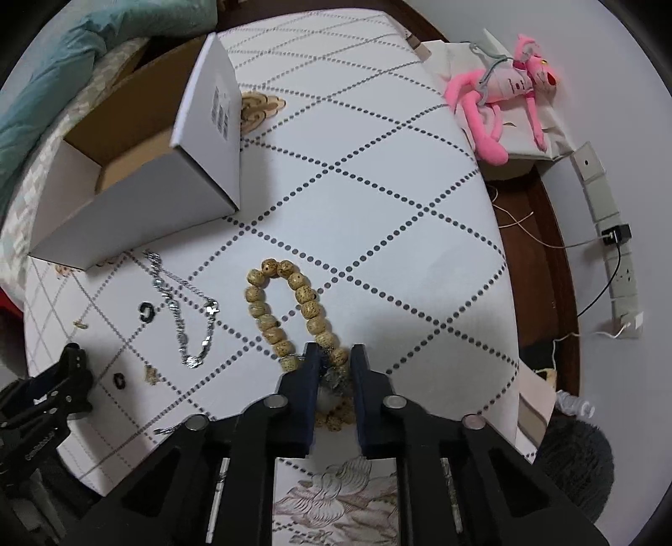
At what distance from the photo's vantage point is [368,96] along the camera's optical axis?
15.6 centimetres

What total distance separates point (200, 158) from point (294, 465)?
17.2cm

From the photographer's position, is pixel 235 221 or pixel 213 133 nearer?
pixel 213 133

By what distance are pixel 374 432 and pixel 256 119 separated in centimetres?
20.4

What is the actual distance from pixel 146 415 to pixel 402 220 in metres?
0.22

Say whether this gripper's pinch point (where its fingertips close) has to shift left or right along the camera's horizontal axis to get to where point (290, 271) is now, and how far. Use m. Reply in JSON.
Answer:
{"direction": "left", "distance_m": 0.025}

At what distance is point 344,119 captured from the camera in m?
0.15

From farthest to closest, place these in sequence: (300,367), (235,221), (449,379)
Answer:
(235,221)
(449,379)
(300,367)

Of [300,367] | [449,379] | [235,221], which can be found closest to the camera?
[300,367]

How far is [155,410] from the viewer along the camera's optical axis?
0.441 ft

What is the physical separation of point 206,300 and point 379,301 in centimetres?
10.1

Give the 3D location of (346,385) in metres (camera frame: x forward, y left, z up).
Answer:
(0.131, -0.006, -0.053)

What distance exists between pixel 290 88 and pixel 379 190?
0.12 meters

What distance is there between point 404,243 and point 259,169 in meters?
0.10

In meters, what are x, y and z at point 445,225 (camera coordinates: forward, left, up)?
(0.139, -0.065, 0.035)

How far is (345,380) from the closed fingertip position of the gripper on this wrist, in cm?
1.4

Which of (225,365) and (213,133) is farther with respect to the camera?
(225,365)

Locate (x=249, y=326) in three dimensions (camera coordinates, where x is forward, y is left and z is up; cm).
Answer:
(13.9, 4.8, -2.3)

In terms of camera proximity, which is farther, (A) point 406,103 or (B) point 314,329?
(A) point 406,103

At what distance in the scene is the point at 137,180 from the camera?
0.09m

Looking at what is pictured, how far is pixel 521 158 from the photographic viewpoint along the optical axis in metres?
0.42

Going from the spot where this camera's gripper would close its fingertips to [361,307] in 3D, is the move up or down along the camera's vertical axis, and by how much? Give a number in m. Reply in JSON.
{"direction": "up", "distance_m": 0.025}

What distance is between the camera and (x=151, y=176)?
89mm

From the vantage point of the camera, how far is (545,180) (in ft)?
1.60

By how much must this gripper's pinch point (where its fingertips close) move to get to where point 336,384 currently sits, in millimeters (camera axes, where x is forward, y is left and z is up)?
(2, 0, -16)

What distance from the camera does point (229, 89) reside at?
5.09 inches

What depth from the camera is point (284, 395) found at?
0.09 m
